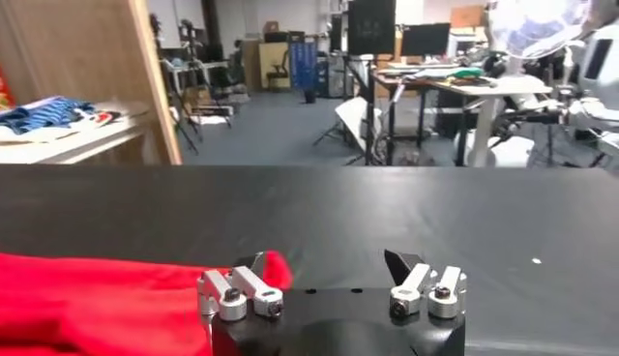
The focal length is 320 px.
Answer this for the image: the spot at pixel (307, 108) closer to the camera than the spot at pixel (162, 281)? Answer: no
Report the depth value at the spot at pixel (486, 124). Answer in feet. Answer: 4.7 feet
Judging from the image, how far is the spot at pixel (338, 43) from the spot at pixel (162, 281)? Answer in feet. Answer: 9.5 feet
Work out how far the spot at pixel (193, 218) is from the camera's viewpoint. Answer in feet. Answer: 1.4 feet
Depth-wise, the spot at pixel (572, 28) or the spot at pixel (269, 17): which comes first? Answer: the spot at pixel (572, 28)
